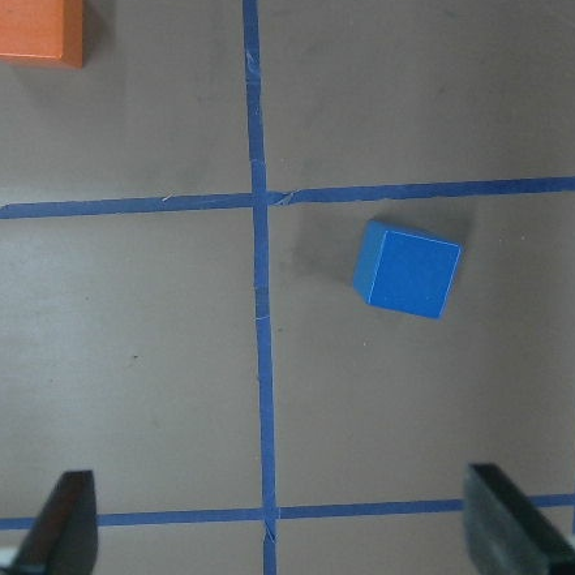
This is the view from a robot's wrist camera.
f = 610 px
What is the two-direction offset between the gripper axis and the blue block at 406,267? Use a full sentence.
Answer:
In the gripper frame, pointing the fingers straight at the blue block at 406,267 calls for a shift of 95 millimetres to the right and 30 millimetres up.
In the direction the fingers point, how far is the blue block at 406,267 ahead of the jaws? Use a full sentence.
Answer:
Moving straight along its axis, the tool tip reaches the level of the blue block at 406,267 after 219 millimetres.
